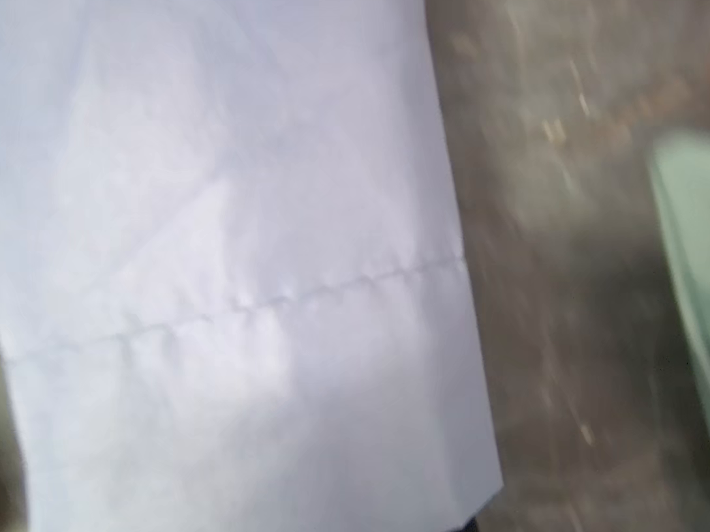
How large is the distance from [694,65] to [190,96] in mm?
90

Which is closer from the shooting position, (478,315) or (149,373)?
(149,373)

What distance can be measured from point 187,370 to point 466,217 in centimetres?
5.7

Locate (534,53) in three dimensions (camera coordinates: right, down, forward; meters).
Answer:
(0.036, -0.039, 0.085)

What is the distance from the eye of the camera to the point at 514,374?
8.8 cm

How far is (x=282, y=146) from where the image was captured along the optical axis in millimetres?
73

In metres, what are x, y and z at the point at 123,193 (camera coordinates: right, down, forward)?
(-0.033, -0.010, 0.073)

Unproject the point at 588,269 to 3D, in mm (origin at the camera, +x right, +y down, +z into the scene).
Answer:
(48, 1, 83)

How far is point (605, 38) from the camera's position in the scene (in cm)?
8.1

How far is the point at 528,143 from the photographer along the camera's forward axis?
0.086 metres

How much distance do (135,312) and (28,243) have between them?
0.067ft

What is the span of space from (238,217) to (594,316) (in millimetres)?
69

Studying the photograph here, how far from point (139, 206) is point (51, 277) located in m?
0.016

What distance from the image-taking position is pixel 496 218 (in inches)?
3.47

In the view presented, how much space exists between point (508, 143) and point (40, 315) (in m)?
0.084

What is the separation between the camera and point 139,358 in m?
0.069

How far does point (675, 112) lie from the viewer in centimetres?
7.7

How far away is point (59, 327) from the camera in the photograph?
0.073 m

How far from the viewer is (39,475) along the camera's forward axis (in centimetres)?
7.2
